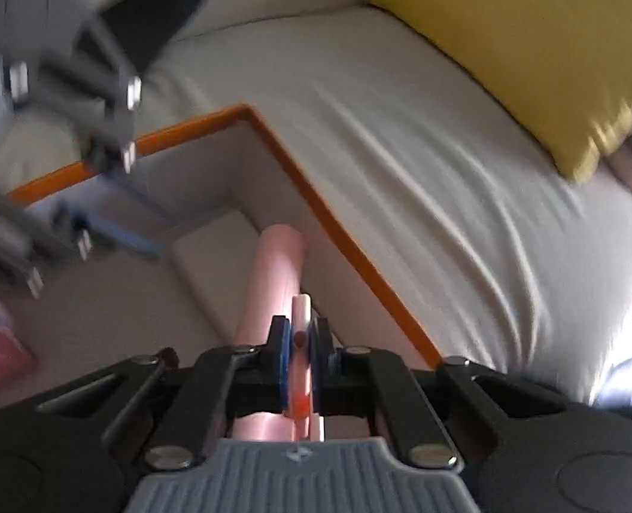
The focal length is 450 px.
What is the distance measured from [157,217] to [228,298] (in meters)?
0.073

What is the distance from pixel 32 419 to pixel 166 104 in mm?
380

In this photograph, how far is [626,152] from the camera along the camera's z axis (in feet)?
1.674

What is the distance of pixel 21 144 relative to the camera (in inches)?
12.68

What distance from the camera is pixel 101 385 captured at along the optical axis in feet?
0.247

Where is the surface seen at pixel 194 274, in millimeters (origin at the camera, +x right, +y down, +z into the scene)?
(-85, 13, 299)

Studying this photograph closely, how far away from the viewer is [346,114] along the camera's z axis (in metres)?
0.425

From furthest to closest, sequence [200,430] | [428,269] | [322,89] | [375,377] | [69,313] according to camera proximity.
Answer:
[322,89] > [428,269] > [69,313] > [375,377] > [200,430]

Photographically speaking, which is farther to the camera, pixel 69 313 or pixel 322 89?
pixel 322 89

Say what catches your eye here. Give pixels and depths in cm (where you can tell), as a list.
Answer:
- pale sofa (430, 153): 42.5 cm
- yellow cushion (537, 16): 47.8 cm
- orange-rimmed white box (340, 231)
- pink tube-shaped toy (277, 279)

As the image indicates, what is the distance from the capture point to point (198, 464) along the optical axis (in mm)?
57

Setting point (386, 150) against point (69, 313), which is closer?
point (69, 313)

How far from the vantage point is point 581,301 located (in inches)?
15.31

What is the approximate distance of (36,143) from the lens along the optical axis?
0.328 metres

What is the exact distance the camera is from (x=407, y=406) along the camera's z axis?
0.238ft

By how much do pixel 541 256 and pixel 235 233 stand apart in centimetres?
29.6

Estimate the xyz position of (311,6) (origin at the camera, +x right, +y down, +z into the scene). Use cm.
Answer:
(-0.6, -34.7, 54.2)

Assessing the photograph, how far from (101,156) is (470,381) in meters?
0.160
